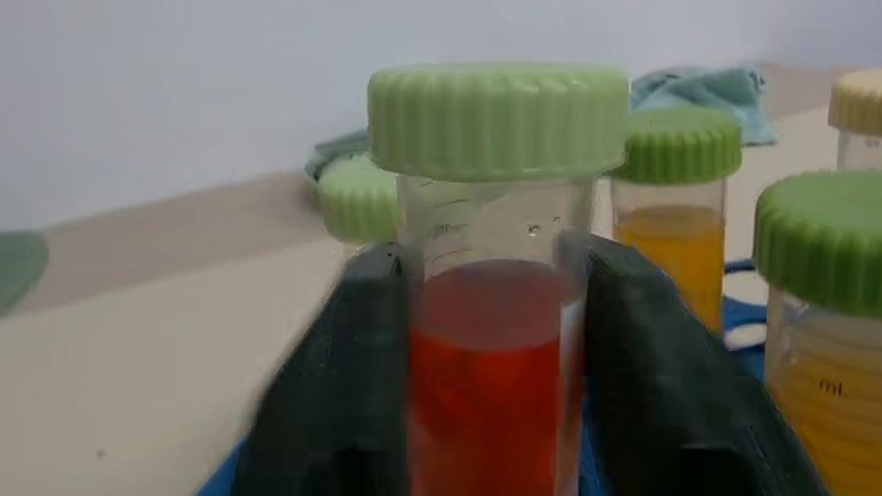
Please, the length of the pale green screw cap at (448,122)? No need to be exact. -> 35mm.
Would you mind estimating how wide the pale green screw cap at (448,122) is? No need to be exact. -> 14mm.
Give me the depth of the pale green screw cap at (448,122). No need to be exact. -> 75mm.
